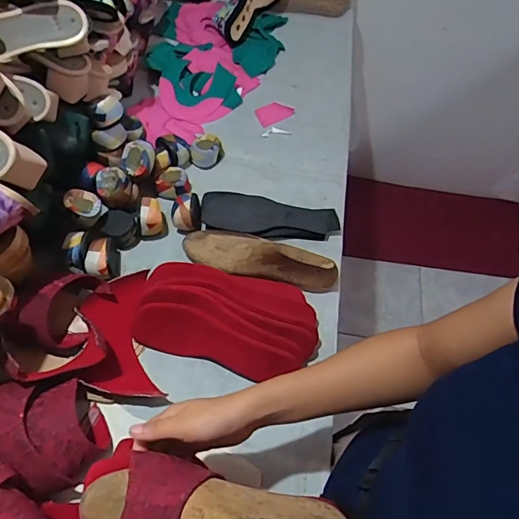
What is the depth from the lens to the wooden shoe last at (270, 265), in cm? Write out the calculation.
Edges: (183, 239), (338, 276)
Real span across the line of sight ≈ 24.3 cm
Span in pixels = √((338 − 183)² + (276 − 239)²) = 159 px
Focal length ≈ 440 px
Distance = focal length × real span / span in pixels = 440 × 24.3 / 159 = 67.2 cm
